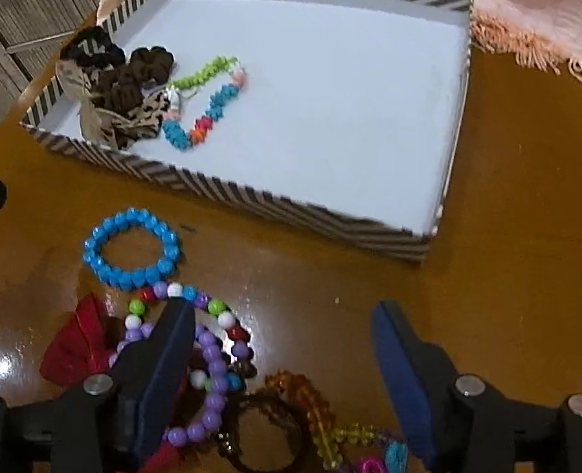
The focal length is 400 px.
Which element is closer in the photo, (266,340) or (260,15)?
(266,340)

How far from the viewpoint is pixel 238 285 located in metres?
0.22

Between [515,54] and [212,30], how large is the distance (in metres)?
0.28

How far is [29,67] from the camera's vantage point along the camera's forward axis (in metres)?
1.03

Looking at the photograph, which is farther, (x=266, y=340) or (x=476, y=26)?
(x=476, y=26)

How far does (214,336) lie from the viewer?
0.20 metres

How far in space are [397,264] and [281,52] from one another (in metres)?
0.20

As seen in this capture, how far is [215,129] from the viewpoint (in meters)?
0.27

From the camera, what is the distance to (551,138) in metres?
0.23

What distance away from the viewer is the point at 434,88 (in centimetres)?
25.7

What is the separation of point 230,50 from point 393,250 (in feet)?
0.74

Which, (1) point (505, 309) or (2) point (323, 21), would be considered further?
(2) point (323, 21)

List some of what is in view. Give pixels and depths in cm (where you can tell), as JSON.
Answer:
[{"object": "multicolour bead strand", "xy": [181, 296]}, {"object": "red bow", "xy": [78, 338], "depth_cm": 19.9}, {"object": "purple bead bracelet", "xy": [213, 384]}, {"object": "thin black hair tie", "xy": [261, 436]}, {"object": "striped tray", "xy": [232, 196], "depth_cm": 22.1}, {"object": "amber bead chain", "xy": [316, 402]}]

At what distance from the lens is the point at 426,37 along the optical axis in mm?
282

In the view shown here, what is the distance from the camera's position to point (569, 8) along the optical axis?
0.24m

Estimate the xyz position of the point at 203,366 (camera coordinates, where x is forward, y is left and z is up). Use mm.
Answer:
(196, 45, -69)

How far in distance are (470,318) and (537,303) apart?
0.04 m

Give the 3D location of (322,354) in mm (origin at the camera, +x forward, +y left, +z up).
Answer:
(193, -16, -60)
